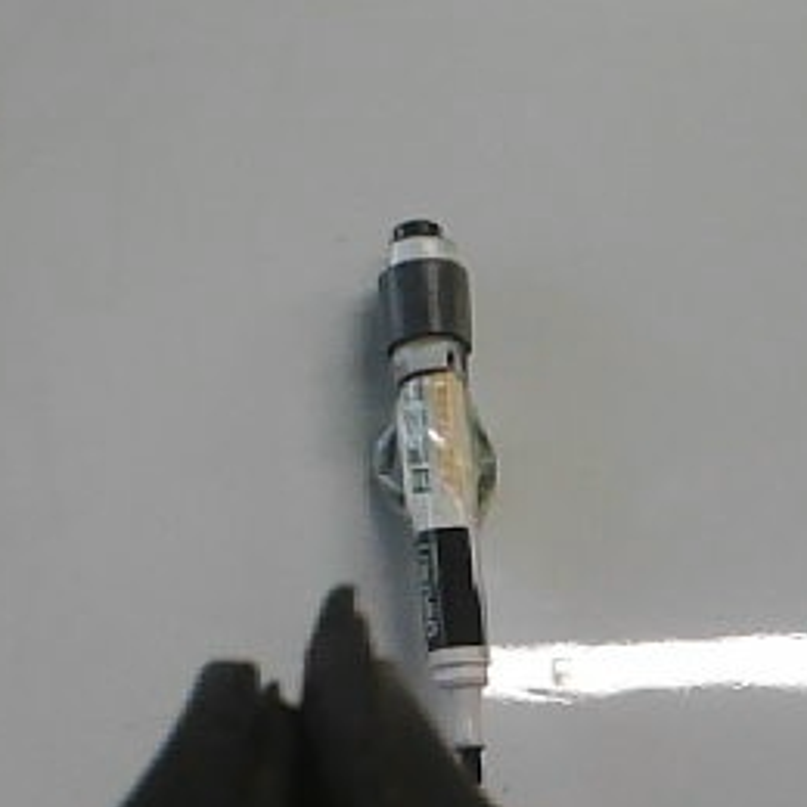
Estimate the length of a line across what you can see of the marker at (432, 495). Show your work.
Actual span ≈ 11.4 cm
Edges: (432, 221), (432, 684)
Span in pixels = 684 - 221 = 463 px
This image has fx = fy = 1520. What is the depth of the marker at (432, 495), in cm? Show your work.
Distance = focal length × actual span / span in pixels = 1520 × 11.4 / 463 = 37.4 cm
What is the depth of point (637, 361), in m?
0.394
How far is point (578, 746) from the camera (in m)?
0.370
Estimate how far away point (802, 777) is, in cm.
36.7
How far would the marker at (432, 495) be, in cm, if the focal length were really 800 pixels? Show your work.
Distance = focal length × actual span / span in pixels = 800 × 11.4 / 463 = 19.7 cm
